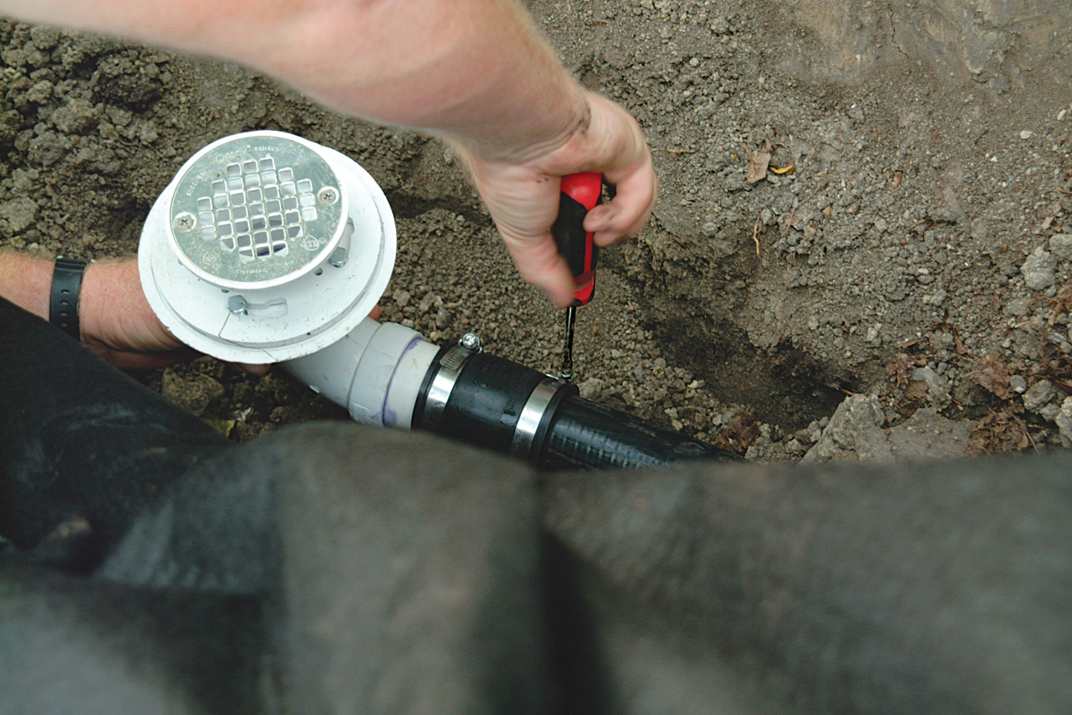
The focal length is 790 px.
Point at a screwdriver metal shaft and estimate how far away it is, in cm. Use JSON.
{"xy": [568, 346], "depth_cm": 66.2}
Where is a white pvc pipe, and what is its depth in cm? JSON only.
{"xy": [370, 372], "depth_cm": 57.5}
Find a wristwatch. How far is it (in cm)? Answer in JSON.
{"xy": [67, 295], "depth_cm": 64.9}
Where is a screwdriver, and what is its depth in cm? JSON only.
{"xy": [577, 249], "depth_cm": 55.4}
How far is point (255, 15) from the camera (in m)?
0.35
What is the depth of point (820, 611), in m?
0.29
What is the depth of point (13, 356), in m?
0.43
